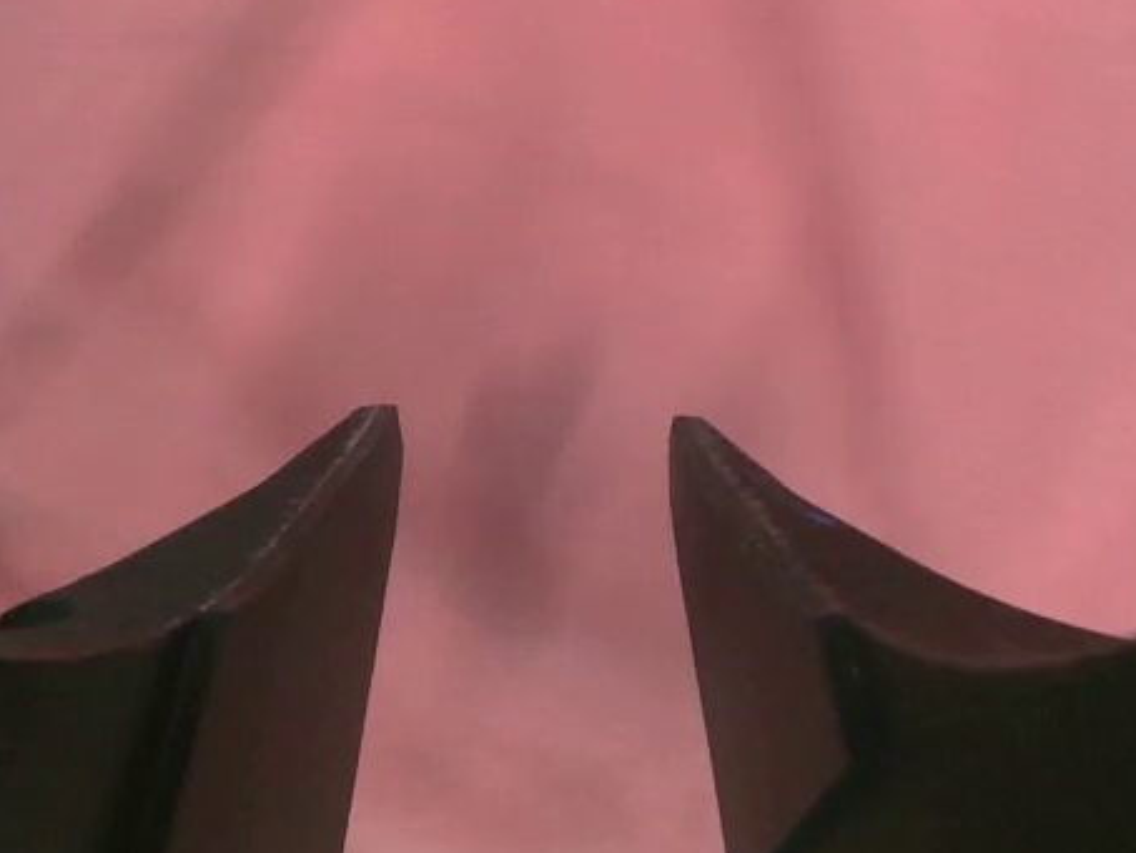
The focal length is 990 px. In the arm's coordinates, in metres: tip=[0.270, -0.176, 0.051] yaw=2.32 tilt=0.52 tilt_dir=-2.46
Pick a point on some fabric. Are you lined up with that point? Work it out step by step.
Fabric: pixel (851, 81)
Going straight down, the gripper lands at: (526, 351)
Offset right in the picture ≈ 0.054 m
Offset up in the picture ≈ 0.048 m
Picture right, in the arm's axes = (cos(yaw), sin(yaw)) = (cos(2.32), sin(2.32)) = (-0.681, 0.732)
Picture up, in the arm's axes = (-sin(yaw), cos(yaw)) = (-0.732, -0.681)
Move = offset right × picture right + offset up × picture up = 0.054 × (-0.681, 0.732) + 0.048 × (-0.732, -0.681) = (-0.072, 0.007) m
Target = tip + move = (0.270, -0.176) + (-0.072, 0.007) = (0.198, -0.169) m
Distance to move = √((-0.072)² + 0.007²) = 0.072 m
Lined up (within 0.02 m)? 0.072 ≥ 0.02, so no
